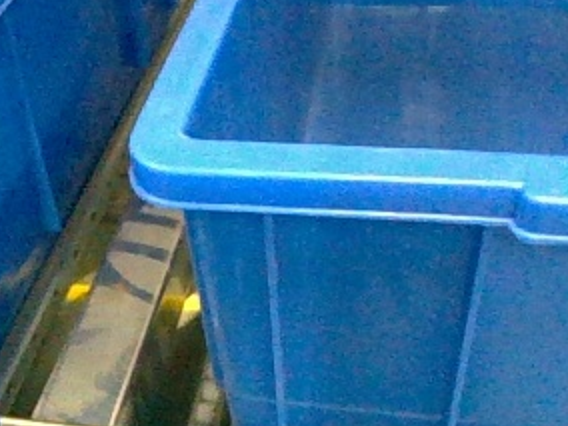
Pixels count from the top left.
1. Given point [417, 343] and point [391, 165], return the one closer to the camera.
Point [391, 165].
2. Given point [351, 365] and point [427, 215], return the one closer to the camera.
Point [427, 215].
3. Given point [373, 249] and point [131, 91], return the one closer to the camera.
Point [373, 249].
4. How far does point [159, 279] lie from the point of view of this shot? Answer in centimetres.
About 40.1 centimetres.
